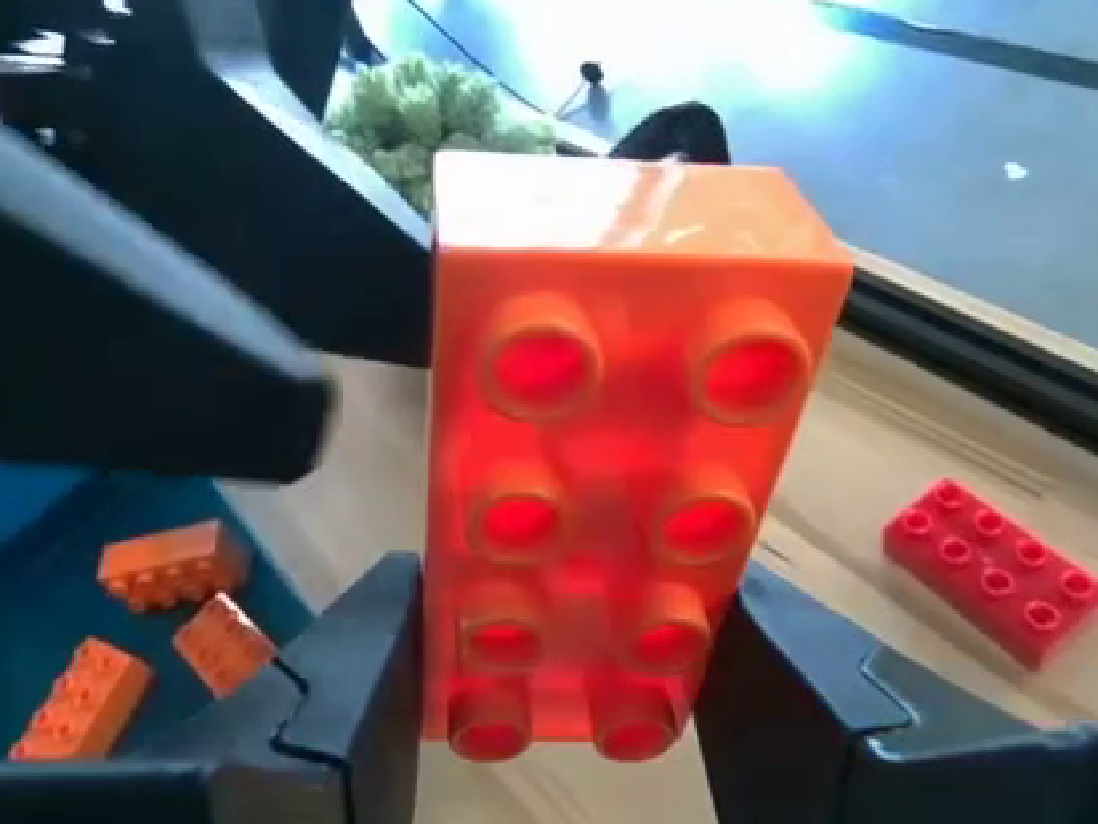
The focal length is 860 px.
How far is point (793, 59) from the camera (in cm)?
194.6
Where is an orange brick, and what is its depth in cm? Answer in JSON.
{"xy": [623, 530], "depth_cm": 8.2}
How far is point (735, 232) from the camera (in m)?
0.07
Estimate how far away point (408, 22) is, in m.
2.70
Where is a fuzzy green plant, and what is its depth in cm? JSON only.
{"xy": [437, 115], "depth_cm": 38.1}
